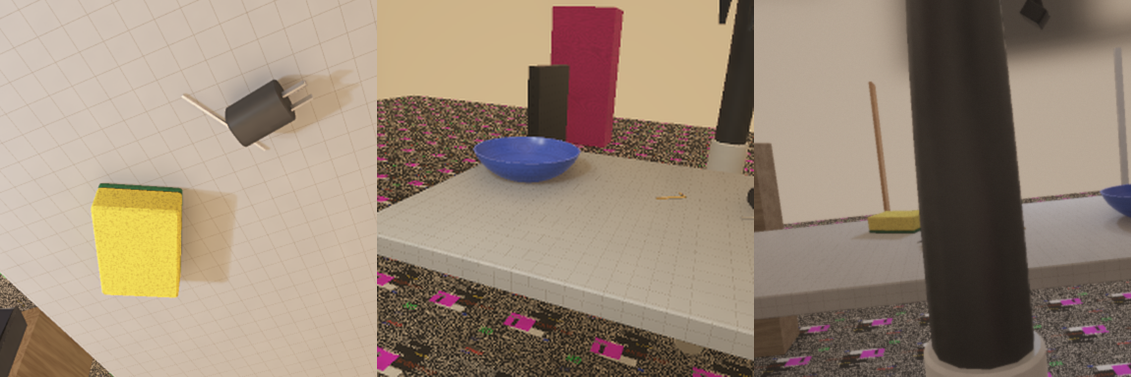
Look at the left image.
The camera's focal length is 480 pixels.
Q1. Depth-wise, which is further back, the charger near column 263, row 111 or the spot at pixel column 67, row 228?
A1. The spot at pixel column 67, row 228.

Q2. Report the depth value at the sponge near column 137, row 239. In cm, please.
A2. 42.2 cm.

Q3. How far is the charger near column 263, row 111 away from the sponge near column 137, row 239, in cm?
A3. 15.9 cm.

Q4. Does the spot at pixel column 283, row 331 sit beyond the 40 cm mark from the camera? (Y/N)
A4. Y.

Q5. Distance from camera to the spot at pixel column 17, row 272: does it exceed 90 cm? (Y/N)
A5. N.

